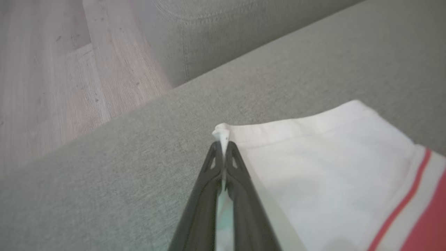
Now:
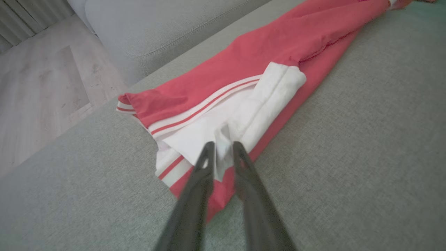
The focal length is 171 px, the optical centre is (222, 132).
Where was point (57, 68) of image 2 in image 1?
out of view
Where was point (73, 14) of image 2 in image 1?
out of view
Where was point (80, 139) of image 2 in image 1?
[80, 228]
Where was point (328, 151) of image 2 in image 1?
out of view
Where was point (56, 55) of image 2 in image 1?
out of view
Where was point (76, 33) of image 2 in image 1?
out of view
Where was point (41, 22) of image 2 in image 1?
out of view
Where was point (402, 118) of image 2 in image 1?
out of view
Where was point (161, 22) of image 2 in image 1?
out of view
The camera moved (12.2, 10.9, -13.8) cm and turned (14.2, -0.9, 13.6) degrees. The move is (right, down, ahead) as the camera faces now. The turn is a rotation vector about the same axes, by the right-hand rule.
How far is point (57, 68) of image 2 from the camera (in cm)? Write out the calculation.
Same point in image 1: out of view, so can't triangulate
Depth by eye ≈ 131.1 cm
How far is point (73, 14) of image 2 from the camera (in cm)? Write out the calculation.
Same point in image 1: out of view, so can't triangulate
Depth by eye ≈ 228.8 cm
